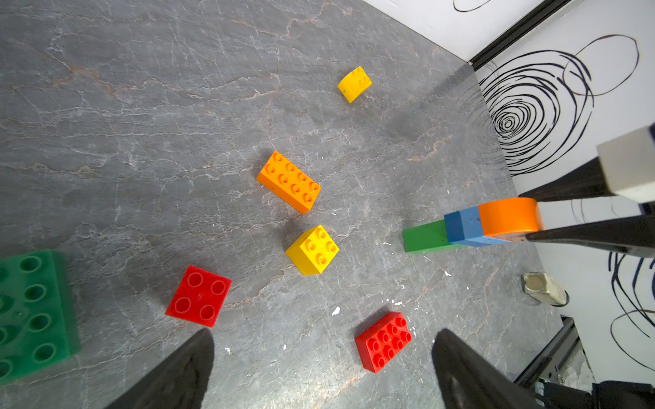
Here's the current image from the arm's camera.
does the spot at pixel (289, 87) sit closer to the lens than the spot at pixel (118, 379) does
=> No.
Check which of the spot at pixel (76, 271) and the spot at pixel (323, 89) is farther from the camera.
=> The spot at pixel (323, 89).
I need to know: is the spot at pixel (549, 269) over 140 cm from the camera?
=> No.
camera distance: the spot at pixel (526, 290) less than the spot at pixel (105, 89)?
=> No.
